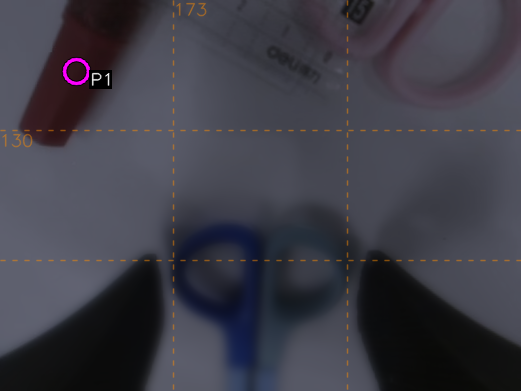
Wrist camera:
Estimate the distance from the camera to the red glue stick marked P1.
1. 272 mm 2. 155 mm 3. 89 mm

3.

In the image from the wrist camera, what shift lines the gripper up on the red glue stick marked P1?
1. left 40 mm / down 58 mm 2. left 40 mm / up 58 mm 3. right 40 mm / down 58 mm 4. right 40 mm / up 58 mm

2.

